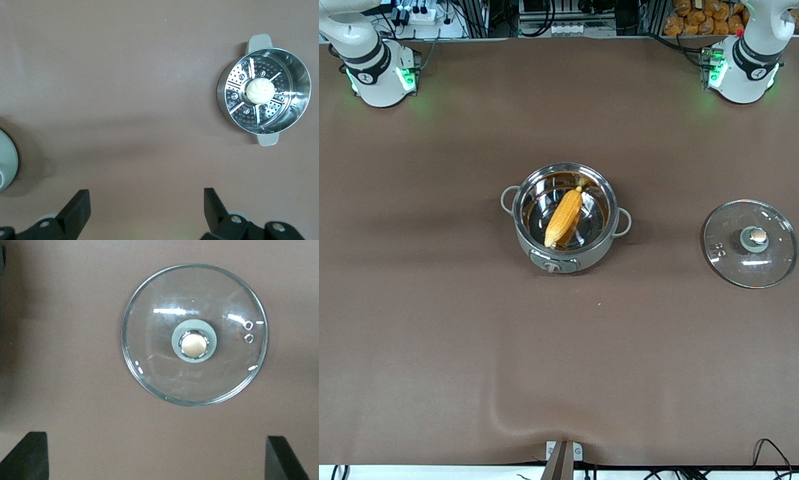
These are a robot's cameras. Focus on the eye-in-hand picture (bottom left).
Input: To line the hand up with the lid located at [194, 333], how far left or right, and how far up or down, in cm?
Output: right 3.0, up 0.1
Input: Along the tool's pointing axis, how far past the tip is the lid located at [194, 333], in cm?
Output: 40.0
